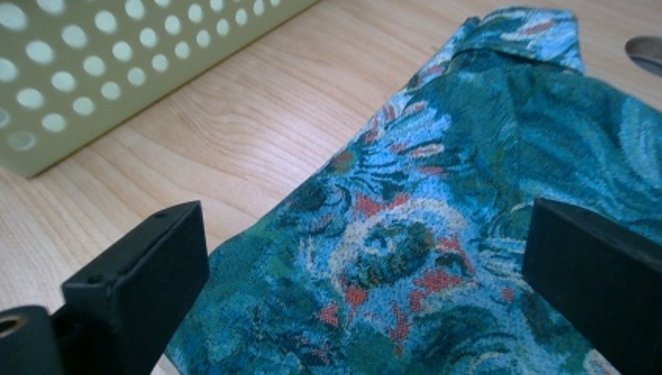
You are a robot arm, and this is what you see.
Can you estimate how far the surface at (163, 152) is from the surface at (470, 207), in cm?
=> 15.6cm
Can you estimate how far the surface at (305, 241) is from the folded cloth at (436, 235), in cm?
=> 5.1cm
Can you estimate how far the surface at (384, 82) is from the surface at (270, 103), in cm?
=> 7.3cm
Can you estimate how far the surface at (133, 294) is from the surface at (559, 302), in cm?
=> 8.7cm
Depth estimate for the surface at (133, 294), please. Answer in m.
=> 0.058m
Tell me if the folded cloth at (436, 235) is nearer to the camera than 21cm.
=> Yes
